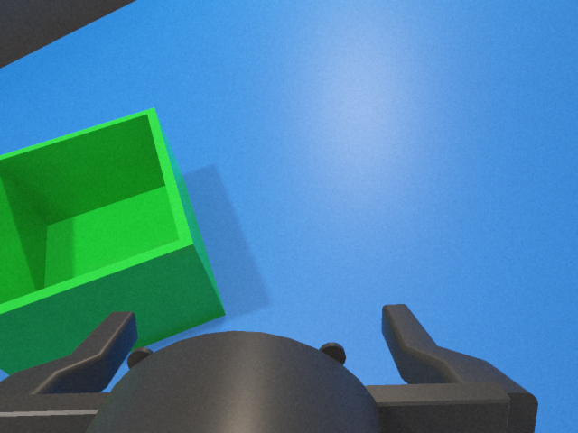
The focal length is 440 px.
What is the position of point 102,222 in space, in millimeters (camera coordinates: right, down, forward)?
(-156, 5, 363)

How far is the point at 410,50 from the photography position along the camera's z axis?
0.496m

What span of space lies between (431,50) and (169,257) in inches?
15.68

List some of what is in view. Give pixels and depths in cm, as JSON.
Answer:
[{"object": "bin", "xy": [90, 227], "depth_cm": 36.1}]

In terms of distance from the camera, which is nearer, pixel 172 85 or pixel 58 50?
pixel 172 85

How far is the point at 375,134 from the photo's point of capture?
39.9 cm

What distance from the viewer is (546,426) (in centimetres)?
21.8

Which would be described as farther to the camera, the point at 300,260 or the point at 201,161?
the point at 201,161

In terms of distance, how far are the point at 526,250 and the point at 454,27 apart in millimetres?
341

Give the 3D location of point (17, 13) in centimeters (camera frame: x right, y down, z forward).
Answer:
(-41.0, -30.6, 65.8)

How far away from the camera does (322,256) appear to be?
1.020 ft

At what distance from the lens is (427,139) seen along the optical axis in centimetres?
38.4

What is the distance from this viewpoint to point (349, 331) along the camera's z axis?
268mm

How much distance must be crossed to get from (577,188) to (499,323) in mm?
138

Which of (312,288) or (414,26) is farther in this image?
(414,26)

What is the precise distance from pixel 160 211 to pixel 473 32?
41.1 cm

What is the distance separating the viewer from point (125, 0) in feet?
2.561

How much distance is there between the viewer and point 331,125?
418mm
